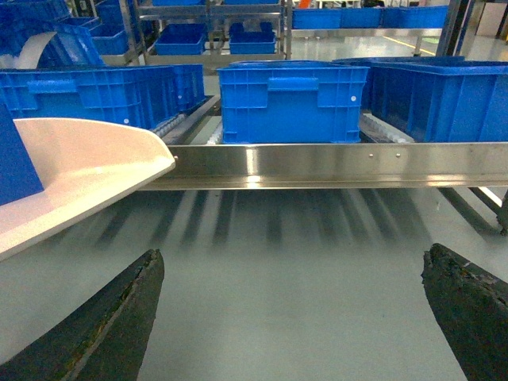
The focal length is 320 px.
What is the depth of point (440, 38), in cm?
119.6
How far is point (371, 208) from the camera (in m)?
1.16
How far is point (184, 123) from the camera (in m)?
1.03
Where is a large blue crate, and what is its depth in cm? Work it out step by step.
Position in the image: (275, 101)
Endpoints: (222, 102), (361, 101)
Apparent size = √((361 − 222)² + (102 − 101)²) = 139 px
Actual size ≈ 28.2 cm
Distance from the camera = focal length × actual size / apparent size = 320 × 28.2 / 139 = 64.9 cm
